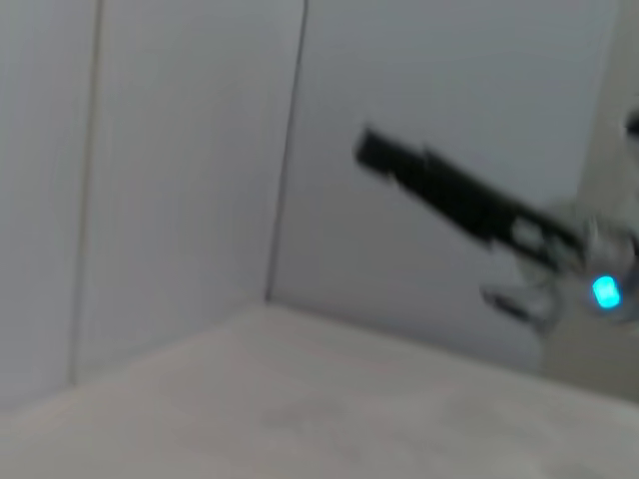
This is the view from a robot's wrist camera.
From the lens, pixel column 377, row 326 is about 845 mm away.
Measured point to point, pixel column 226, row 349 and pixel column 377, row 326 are 244 mm apart.
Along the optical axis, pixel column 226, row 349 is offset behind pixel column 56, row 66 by 248 mm.
